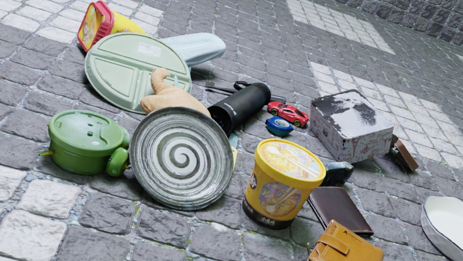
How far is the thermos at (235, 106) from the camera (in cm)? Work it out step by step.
Edges: (217, 123), (264, 83)
Physical span parallel to the image plane ≈ 13.7 cm
Span in the image = √((264 - 217)² + (123 - 83)²) = 62 px
Focal length ≈ 490 px
Depth = focal length × physical span / span in the image = 490 × 13.7 / 62 = 108.3 cm
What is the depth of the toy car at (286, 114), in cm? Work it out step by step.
Edges: (268, 102), (307, 122)
Physical span parallel to the image plane ≈ 10.6 cm
Span in the image = √((307 - 268)² + (122 - 102)²) = 44 px
Depth = focal length × physical span / span in the image = 490 × 10.6 / 44 = 118.0 cm
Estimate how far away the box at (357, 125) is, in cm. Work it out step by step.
Edges: (333, 94), (411, 172)
Physical span parallel to the image plane ≈ 26.1 cm
Span in the image = √((411 - 333)² + (172 - 94)²) = 110 px
Depth = focal length × physical span / span in the image = 490 × 26.1 / 110 = 116.3 cm
